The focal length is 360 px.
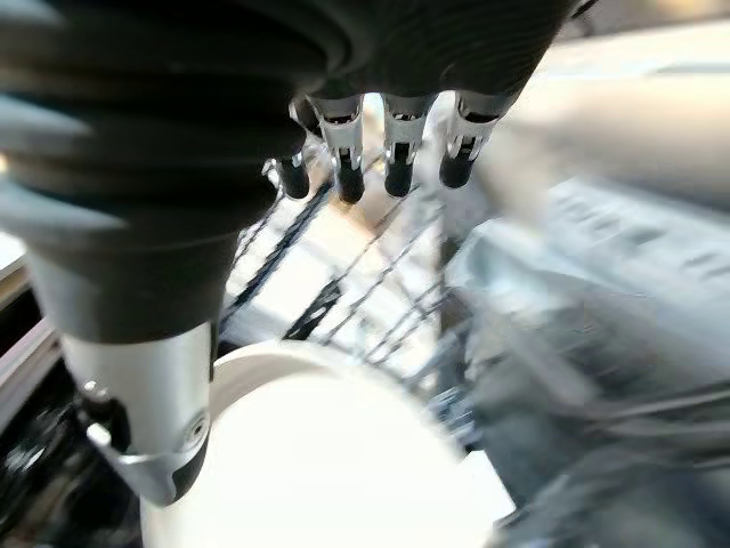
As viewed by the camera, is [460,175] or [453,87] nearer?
[453,87]

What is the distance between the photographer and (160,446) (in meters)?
0.097

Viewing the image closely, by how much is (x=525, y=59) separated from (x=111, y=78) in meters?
0.083

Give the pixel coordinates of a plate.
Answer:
[332,456]

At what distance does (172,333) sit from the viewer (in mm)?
76

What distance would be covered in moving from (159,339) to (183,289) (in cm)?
1.4

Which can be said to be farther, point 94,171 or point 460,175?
point 460,175

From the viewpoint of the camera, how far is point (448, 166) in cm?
17.4

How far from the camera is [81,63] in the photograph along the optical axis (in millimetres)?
48

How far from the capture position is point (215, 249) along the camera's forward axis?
69 mm

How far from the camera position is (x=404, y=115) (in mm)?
146

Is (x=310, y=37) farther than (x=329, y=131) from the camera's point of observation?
No

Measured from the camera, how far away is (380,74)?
0.076 m

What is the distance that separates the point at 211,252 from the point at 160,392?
0.128 feet

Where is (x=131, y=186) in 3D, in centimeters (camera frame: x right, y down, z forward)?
(-3.3, -1.6, 5.6)

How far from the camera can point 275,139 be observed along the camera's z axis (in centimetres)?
6.5

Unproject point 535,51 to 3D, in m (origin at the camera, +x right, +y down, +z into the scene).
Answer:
(0.042, -0.054, 0.081)

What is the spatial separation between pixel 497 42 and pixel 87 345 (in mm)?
104
